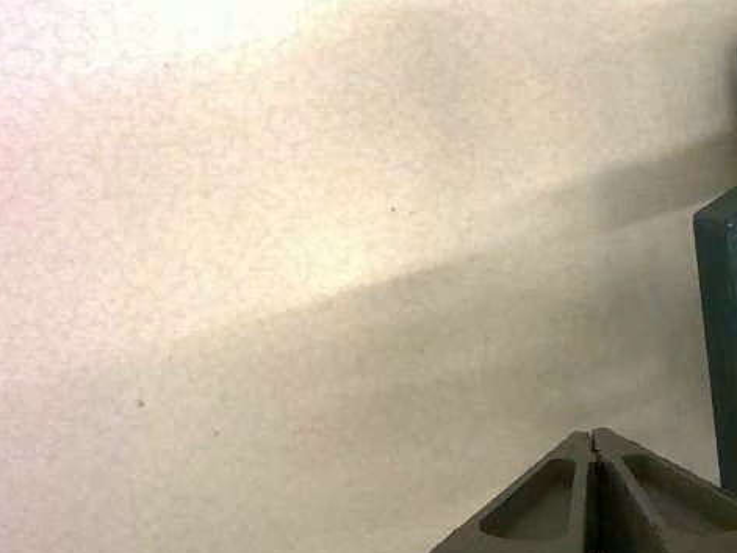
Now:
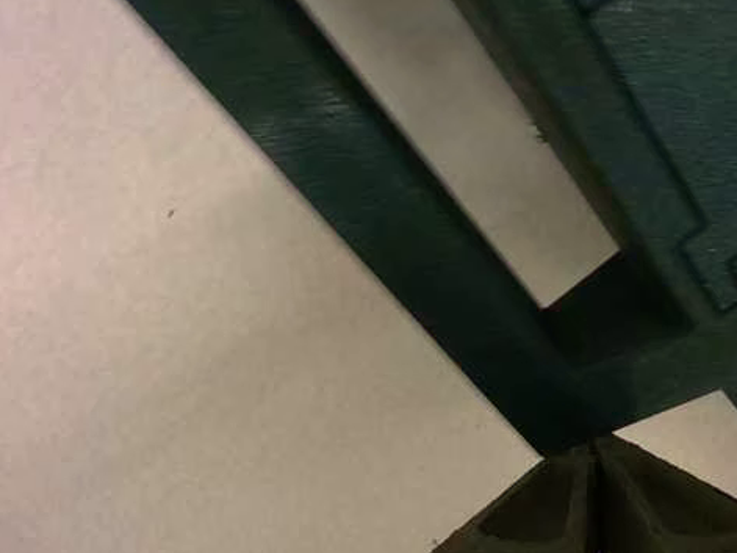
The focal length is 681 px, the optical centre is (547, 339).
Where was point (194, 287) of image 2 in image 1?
out of view
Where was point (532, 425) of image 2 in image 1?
moved
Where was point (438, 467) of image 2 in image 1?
out of view
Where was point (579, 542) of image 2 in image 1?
on the gripper
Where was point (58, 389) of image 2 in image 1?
out of view
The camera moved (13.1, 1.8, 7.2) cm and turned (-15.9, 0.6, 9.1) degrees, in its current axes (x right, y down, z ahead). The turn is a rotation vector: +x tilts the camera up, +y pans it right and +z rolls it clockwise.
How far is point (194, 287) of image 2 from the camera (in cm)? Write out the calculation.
In image 1: out of view, so can't triangulate
Estimated depth: about 18.8 cm
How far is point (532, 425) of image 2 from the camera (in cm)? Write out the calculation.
In image 1: it moved, so can't triangulate
Estimated depth: about 12.1 cm
